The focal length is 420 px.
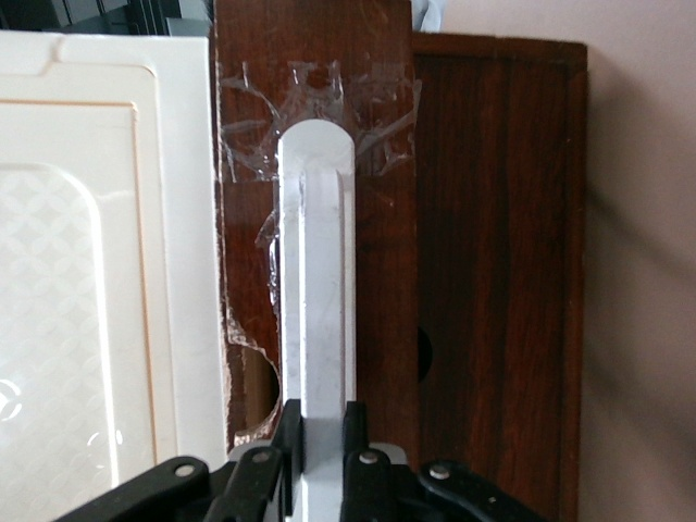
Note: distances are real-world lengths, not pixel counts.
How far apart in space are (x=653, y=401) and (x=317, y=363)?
0.172 metres

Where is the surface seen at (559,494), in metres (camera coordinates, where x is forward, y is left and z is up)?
(0.265, -0.132, -0.144)

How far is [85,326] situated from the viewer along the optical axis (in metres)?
0.230

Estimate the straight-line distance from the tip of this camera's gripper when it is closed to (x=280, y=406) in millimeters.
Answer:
26

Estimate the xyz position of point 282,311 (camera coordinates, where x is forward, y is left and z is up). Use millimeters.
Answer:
(172, 28, -18)

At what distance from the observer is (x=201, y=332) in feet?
0.773

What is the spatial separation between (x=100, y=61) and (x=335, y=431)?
0.696 ft

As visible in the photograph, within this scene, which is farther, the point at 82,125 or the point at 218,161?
the point at 82,125

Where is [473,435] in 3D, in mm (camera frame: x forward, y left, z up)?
(253, -74, -102)

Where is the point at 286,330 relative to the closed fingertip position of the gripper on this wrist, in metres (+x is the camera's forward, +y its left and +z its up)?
(0.007, 0.014, 0.027)

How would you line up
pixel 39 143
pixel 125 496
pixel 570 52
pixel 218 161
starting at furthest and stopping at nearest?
pixel 570 52 > pixel 39 143 > pixel 218 161 > pixel 125 496

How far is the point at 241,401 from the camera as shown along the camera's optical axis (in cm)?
23.0

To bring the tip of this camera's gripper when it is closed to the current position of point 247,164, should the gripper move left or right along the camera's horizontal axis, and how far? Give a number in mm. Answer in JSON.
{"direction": "left", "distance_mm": 33}

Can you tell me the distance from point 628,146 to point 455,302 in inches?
4.72

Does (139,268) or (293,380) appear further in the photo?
(139,268)

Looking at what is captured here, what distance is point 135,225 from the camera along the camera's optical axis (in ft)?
0.740

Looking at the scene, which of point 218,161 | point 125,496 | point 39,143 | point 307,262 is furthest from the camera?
point 39,143

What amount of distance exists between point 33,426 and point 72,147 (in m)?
0.155

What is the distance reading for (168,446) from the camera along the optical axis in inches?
9.50

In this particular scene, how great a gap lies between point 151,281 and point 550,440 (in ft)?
0.838

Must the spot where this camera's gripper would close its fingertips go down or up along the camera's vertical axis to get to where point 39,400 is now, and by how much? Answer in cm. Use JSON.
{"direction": "down", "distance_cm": 2.1}

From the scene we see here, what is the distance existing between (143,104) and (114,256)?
0.081 m

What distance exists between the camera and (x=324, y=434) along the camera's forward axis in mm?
154

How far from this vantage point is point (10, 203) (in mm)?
218

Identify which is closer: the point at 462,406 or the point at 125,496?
the point at 125,496

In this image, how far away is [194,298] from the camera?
0.765 ft

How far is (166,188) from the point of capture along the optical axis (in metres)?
0.224
